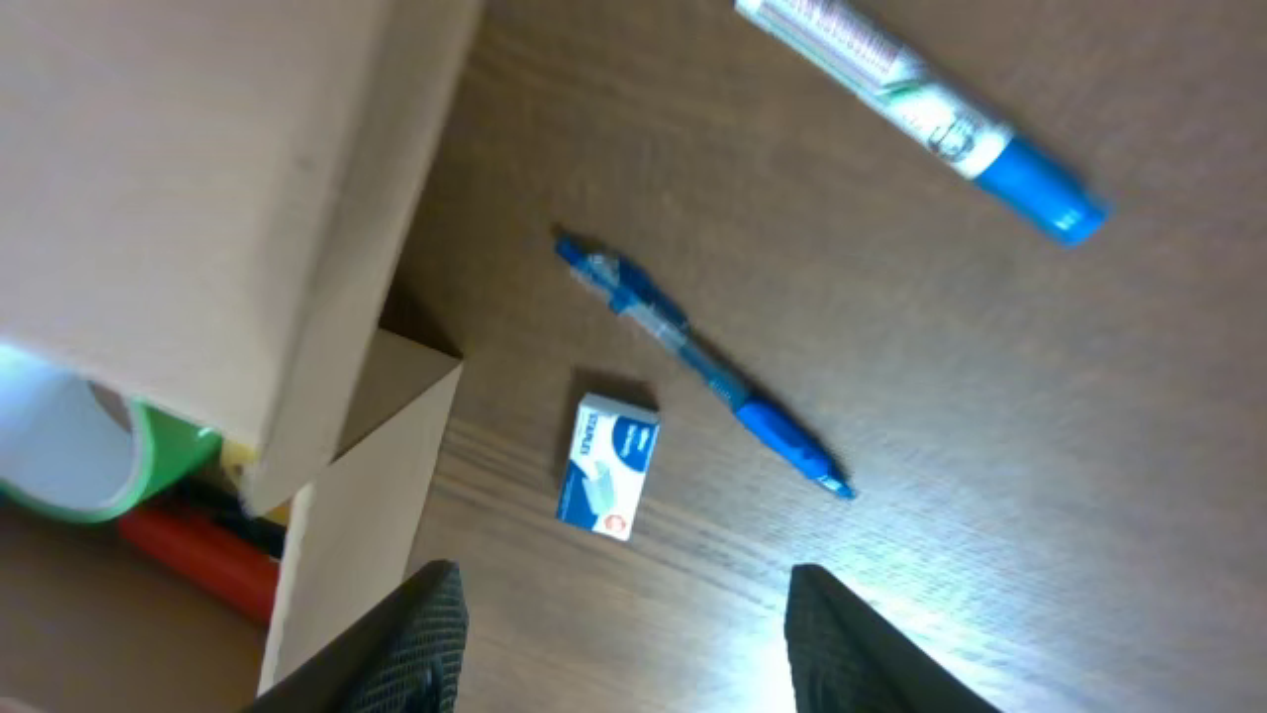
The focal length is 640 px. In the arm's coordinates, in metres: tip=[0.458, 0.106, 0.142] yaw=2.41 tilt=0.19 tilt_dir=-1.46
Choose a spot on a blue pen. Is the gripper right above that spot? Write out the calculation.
Blue pen: pixel (622, 284)
Spot straight below the gripper: (687, 331)
Gap right in the picture ≈ -0.023 m
Gap up in the picture ≈ 0.017 m
Picture right, in the arm's axes = (cos(yaw), sin(yaw)) = (cos(2.41), sin(2.41)) = (-0.744, 0.668)
Picture up, in the arm's axes = (-sin(yaw), cos(yaw)) = (-0.668, -0.744)
Move = gap right · picture right + gap up · picture up = -0.023 · (-0.744, 0.668) + 0.017 · (-0.668, -0.744) = (0.006, -0.028) m
New position = tip + move = (0.458, 0.106) + (0.006, -0.028) = (0.464, 0.078) m
Distance to move = √(0.006² + (-0.028)²) = 0.029 m
Lined up (within 0.02 m)? 0.029 ≥ 0.02, so no
